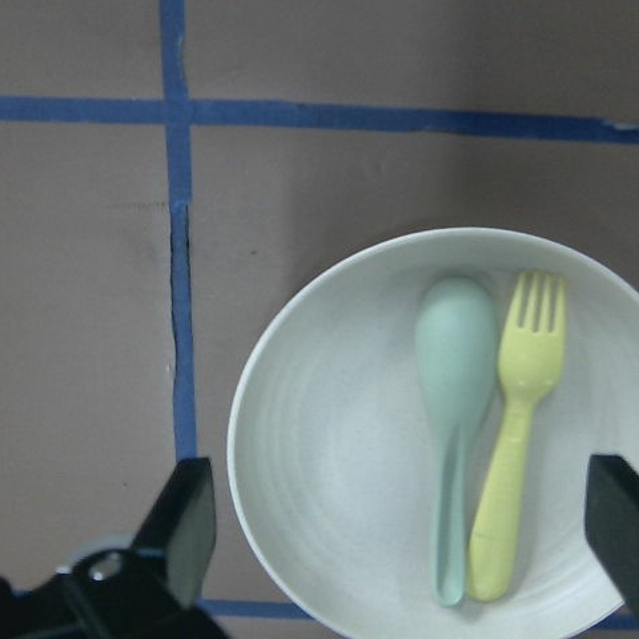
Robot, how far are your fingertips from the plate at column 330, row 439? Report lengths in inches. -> 5 inches
